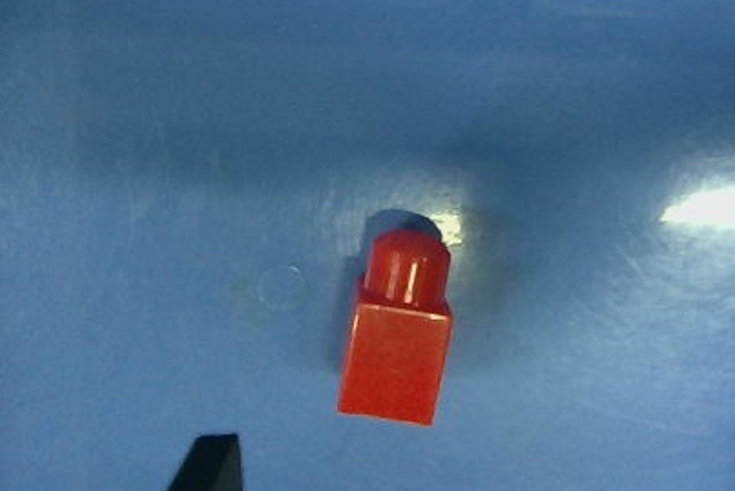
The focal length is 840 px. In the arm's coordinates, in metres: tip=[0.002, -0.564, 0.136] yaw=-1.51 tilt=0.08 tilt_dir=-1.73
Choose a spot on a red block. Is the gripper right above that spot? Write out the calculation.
Red block: pixel (400, 333)
Where the gripper would land: (449, 275)
Gap right in the picture: about -0.016 m
Gap up in the picture: about -0.015 m
Picture right, in the arm's axes = (cos(yaw), sin(yaw)) = (cos(-1.51), sin(-1.51)) = (0.061, -0.998)
Picture up, in the arm's axes = (-sin(yaw), cos(yaw)) = (0.998, 0.061)
Move = gap right * picture right + gap up * picture up = -0.016 * (0.061, -0.998) + (-0.015) * (0.998, 0.061) = (-0.016, 0.015) m
Target = tip + move = (0.002, -0.564) + (-0.016, 0.015) = (-0.014, -0.549) m
Distance to move = sqrt((-0.016)^2 + 0.015^2) = 0.022 m
Lined up (within 0.02 m)? 0.022 >= 0.02, so no
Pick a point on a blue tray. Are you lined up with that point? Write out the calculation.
Blue tray: pixel (152, 92)
Where the gripper would land: (449, 275)
Gap right in the picture: about -0.096 m
Gap up in the picture: about 0.059 m
Picture right, in the arm's axes = (cos(yaw), sin(yaw)) = (cos(-1.51), sin(-1.51)) = (0.061, -0.998)
Picture up, in the arm's axes = (-sin(yaw), cos(yaw)) = (0.998, 0.061)
Move = gap right * picture right + gap up * picture up = -0.096 * (0.061, -0.998) + 0.059 * (0.998, 0.061) = (0.053, 0.099) m
Target = tip + move = (0.002, -0.564) + (0.053, 0.099) = (0.055, -0.465) m
Distance to move = sqrt(0.053^2 + 0.099^2) = 0.112 m
Lined up (within 0.02 m)? 0.112 >= 0.02, so no
